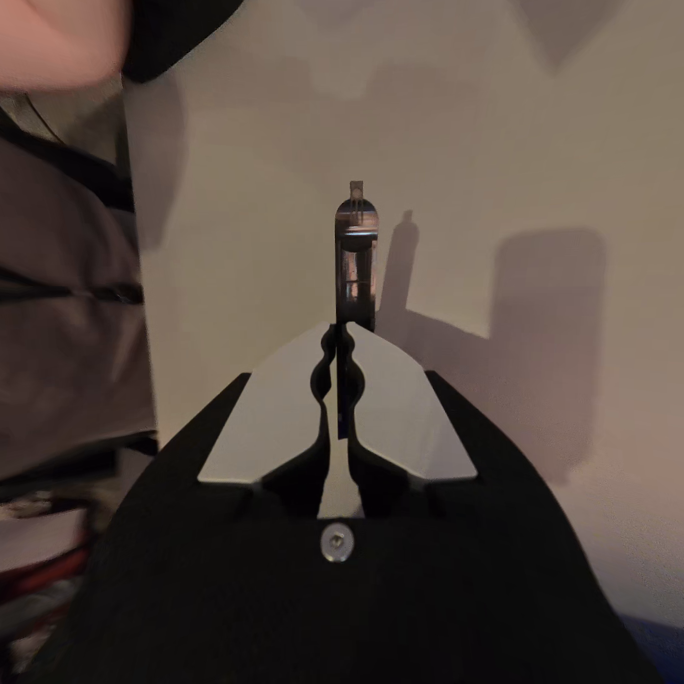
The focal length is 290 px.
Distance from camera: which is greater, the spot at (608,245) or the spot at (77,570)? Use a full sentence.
Between the spot at (77,570) and the spot at (608,245), the one that lies farther from the camera is the spot at (77,570).
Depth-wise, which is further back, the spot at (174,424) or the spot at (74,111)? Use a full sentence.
In terms of distance to the camera, between the spot at (174,424) and the spot at (74,111) the larger belongs to the spot at (74,111).
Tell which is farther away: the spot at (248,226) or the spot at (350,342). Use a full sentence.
Comparing the spot at (350,342) and the spot at (248,226), the more distant object is the spot at (248,226).
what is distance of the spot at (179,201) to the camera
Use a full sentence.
The estimated depth of the spot at (179,201) from the camera is 10.7 inches.
